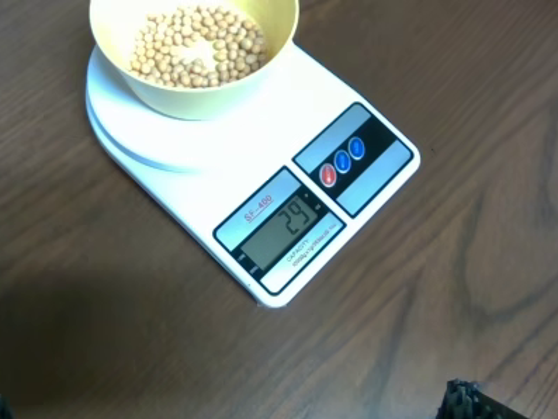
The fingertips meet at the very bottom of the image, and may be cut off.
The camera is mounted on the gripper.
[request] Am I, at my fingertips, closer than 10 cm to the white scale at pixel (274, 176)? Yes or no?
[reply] no
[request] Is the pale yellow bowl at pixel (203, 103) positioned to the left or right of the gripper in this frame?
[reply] left
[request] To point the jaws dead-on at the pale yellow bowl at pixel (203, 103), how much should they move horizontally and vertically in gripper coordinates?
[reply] 1.3 cm left, 3.5 cm up
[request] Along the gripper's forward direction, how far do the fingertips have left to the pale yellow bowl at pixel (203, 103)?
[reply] 19.8 cm
